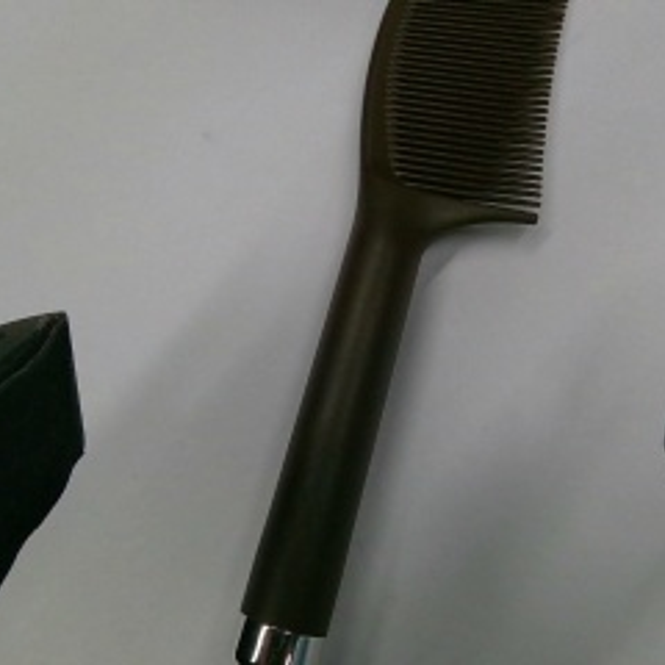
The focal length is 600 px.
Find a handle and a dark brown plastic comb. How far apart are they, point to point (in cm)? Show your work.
Handle: pixel (295, 586), depth ≈ 12.2 cm
Dark brown plastic comb: pixel (464, 54), depth ≈ 16.8 cm
Offset in the image plane ≈ 13.7 cm
Depth offset = 16.8 - 12.2 = 4.6 cm
Distance = sqrt(offset in the image plane^2 + depth offset^2) = sqrt(13.7^2 + 4.6^2) = 14.5 cm
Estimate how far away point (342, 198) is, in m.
0.169
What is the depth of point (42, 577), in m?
0.152
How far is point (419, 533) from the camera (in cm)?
13.7
